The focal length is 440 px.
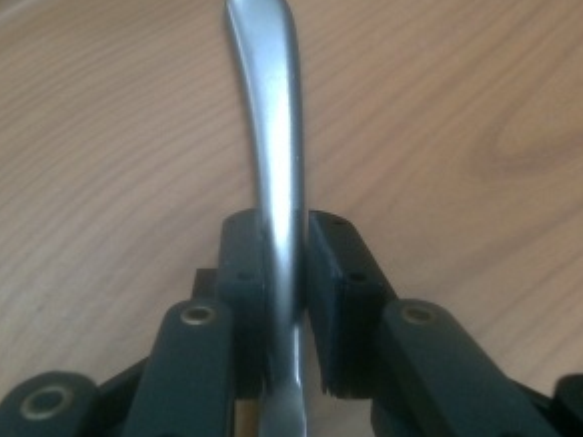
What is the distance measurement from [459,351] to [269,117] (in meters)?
0.065

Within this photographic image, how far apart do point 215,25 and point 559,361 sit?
0.440ft

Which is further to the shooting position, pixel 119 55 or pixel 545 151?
pixel 545 151

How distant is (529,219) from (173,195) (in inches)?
4.03

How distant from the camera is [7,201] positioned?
101mm

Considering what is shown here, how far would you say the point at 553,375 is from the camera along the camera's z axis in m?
0.128

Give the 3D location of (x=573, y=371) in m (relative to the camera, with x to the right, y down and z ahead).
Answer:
(0.078, 0.043, 0.130)

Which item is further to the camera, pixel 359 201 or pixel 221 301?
pixel 359 201

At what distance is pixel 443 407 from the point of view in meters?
0.054

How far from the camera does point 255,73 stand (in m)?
0.103

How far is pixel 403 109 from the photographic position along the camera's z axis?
131mm

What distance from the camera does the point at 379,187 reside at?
125mm

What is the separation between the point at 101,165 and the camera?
0.355ft

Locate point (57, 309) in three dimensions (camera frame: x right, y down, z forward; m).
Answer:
(-0.057, 0.022, 0.100)

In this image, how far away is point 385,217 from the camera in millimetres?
124

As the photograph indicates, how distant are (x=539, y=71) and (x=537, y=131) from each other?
20 mm

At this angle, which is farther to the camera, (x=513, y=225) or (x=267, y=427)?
(x=513, y=225)

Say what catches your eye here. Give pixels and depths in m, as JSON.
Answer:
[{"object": "steel handle", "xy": [269, 111], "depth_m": 0.103}]
